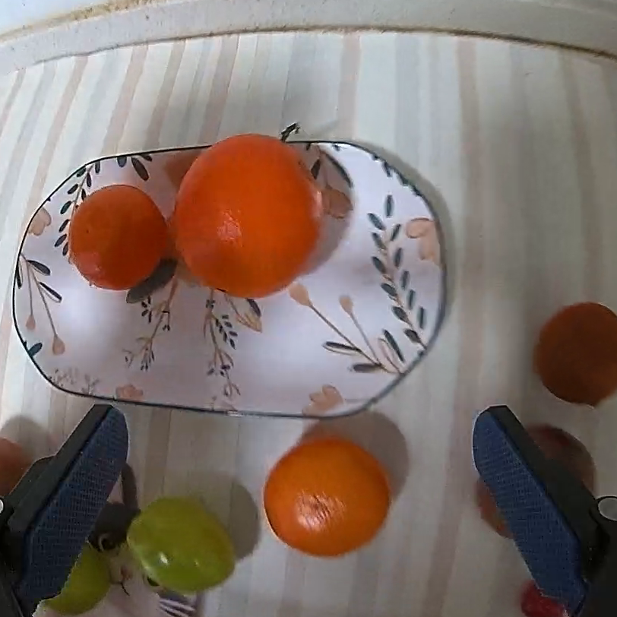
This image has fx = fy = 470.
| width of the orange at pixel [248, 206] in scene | 7.2 centimeters |
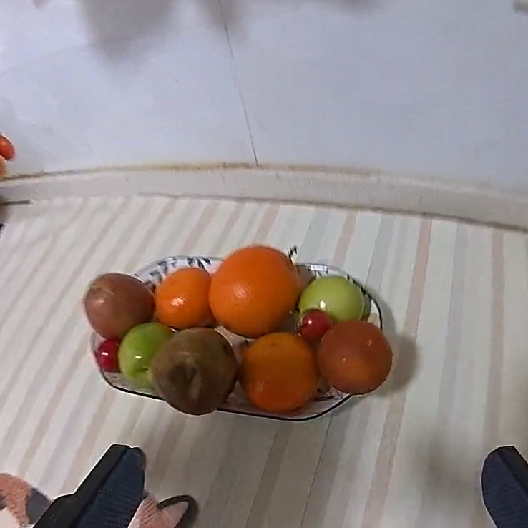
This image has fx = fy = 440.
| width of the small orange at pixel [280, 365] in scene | 5.8 centimeters |
